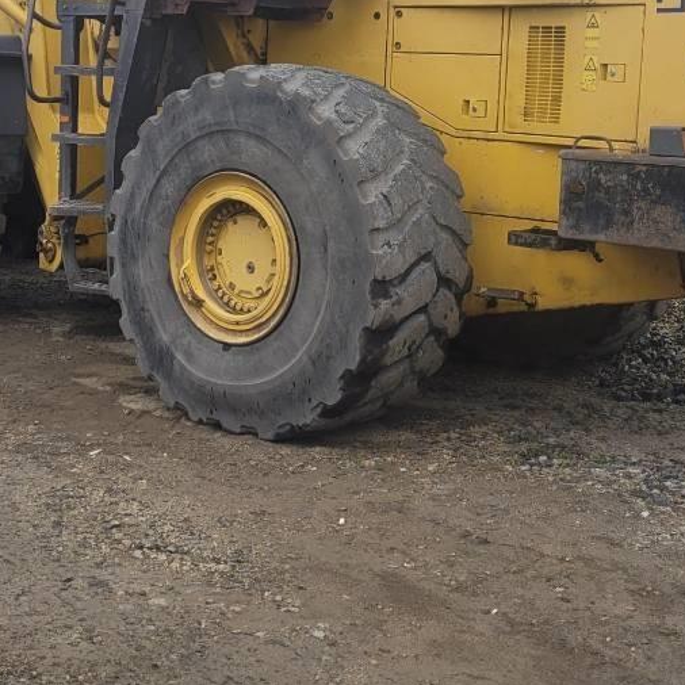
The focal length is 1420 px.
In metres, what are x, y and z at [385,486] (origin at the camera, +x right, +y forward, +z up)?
(0.16, 5.37, -0.54)

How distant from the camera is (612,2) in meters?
5.69

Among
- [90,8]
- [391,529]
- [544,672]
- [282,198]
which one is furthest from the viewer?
[90,8]

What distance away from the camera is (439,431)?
244 inches

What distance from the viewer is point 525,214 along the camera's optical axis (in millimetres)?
6030

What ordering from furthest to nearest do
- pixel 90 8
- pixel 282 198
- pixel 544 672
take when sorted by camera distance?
pixel 90 8 > pixel 282 198 > pixel 544 672

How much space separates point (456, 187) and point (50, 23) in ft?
9.75

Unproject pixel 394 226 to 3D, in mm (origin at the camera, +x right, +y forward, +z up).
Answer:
(202, 5484, 449)

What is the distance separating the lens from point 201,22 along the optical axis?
6.98 meters

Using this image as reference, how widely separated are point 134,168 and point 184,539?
221 centimetres

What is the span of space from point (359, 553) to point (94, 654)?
3.59 ft

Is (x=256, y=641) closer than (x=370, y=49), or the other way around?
(x=256, y=641)

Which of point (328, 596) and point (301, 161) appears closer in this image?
point (328, 596)

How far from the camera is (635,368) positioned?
7.66m

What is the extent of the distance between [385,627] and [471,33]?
3.03 meters

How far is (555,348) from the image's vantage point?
747 centimetres

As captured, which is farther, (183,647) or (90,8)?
(90,8)

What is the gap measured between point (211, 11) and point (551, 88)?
1822mm

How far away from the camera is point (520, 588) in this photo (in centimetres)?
442

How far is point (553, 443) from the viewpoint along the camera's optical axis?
6.04 m

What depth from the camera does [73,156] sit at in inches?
294

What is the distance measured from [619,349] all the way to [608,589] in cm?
334

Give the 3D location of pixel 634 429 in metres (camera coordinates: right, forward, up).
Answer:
(1.29, 6.30, -0.38)
